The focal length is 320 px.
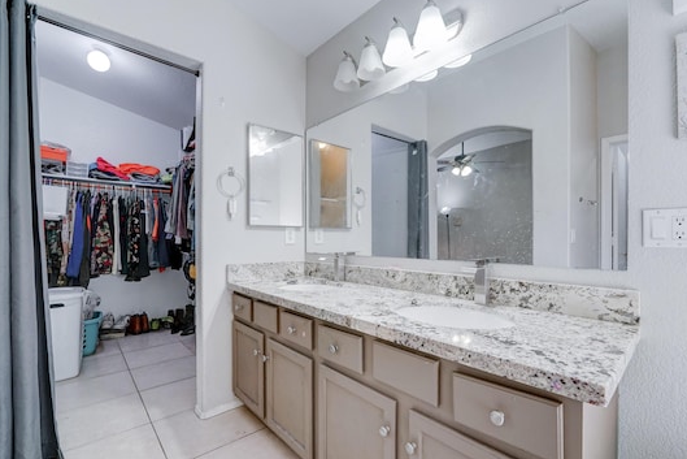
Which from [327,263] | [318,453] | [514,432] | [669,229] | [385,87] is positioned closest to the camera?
[514,432]

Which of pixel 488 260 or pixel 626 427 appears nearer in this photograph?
pixel 626 427

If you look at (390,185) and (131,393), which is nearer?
(390,185)

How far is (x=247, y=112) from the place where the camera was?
2.10 meters

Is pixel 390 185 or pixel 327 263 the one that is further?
pixel 327 263

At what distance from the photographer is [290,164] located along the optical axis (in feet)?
7.55

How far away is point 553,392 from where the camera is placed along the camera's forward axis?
645 mm

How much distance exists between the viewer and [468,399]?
798 mm

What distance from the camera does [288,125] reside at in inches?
90.7

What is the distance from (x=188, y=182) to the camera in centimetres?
313

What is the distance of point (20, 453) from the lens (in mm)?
1382

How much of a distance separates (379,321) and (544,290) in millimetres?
650

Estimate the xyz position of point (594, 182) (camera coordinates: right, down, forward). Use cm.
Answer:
(88, -16, 107)

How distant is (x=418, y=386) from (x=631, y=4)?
4.47 feet

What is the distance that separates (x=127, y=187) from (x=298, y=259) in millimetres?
2395

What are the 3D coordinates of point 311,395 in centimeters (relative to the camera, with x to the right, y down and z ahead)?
(-14, 71, 135)

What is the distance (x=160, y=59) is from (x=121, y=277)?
2.68 metres

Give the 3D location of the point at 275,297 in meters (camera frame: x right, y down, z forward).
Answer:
(-0.32, 0.32, 1.53)

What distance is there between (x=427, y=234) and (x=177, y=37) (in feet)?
5.80

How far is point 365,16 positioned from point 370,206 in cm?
113

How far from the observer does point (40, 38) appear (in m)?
2.69

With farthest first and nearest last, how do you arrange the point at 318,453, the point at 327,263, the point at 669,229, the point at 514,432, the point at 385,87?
the point at 327,263
the point at 385,87
the point at 318,453
the point at 669,229
the point at 514,432

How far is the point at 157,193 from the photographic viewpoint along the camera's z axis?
3669mm
